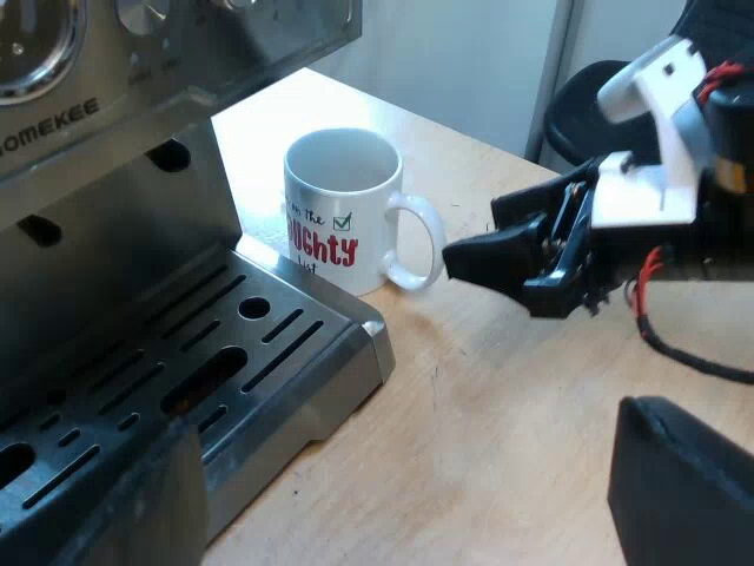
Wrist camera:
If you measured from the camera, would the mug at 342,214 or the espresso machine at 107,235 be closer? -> That would be the espresso machine.
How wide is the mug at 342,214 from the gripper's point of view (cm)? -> It measures about 10.1 cm.
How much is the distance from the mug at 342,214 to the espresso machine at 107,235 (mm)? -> About 145 mm.
